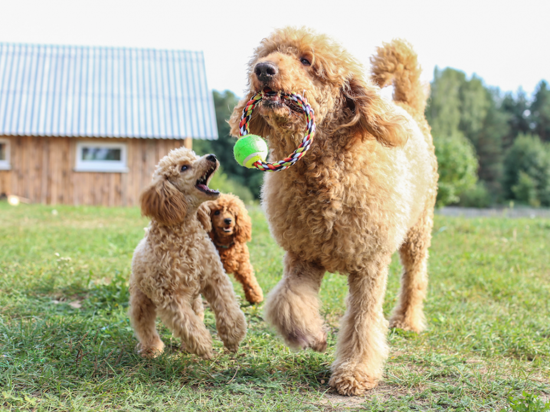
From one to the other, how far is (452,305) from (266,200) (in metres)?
2.65

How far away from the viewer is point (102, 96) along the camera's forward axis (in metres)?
15.8

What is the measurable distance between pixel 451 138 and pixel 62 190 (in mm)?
27028

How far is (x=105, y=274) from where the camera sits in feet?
16.7

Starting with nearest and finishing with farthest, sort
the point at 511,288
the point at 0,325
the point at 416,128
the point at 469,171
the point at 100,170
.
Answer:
the point at 0,325 < the point at 416,128 < the point at 511,288 < the point at 100,170 < the point at 469,171

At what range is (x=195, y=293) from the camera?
3.31 metres

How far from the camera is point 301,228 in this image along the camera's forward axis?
3.03 m

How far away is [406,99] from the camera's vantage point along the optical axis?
4.77 meters

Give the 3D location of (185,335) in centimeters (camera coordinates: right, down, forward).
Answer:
(-58, 83, 306)

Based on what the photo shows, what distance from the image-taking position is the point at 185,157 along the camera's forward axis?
132 inches

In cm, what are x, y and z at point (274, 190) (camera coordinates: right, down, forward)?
(-1, -11, 316)

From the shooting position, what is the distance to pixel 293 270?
10.6ft

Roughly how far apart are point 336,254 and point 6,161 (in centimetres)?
1466

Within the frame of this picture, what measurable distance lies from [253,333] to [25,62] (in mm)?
16383

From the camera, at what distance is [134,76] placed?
54.4 ft

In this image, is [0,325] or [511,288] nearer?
[0,325]

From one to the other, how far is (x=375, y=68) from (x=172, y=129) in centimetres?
1083

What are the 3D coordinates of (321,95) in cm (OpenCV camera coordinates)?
(28, -66, 283)

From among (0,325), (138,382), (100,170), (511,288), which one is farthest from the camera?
(100,170)

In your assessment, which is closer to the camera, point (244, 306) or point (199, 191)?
point (199, 191)

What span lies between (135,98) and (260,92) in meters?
14.3

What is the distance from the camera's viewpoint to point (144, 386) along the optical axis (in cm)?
280

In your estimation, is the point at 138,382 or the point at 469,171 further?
the point at 469,171
